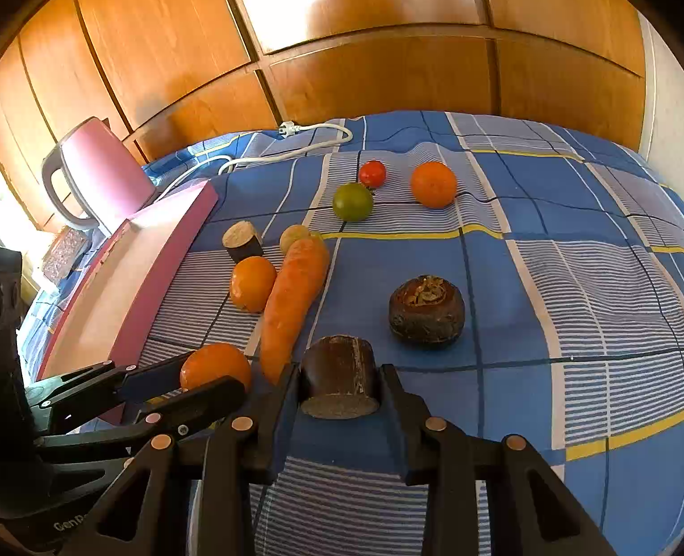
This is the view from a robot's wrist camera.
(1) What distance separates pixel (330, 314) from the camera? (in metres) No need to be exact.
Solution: 0.17m
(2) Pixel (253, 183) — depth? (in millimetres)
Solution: 317mm
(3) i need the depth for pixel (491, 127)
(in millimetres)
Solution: 310mm
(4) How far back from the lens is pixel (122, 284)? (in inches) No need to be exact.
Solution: 10in
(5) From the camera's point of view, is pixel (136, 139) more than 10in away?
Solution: yes
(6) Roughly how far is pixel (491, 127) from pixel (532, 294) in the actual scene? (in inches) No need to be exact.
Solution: 12in
